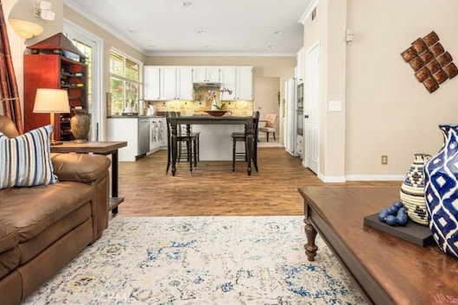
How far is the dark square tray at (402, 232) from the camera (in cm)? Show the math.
Edge pixels: (365, 217), (433, 240)
Physical size ≈ 29.6 cm
Size in the image = √((433 − 365)² + (240 − 217)²) = 72 px
Focal length ≈ 270 px
Depth = focal length × physical size ÷ size in the image = 270 × 29.6 ÷ 72 = 111.0 cm
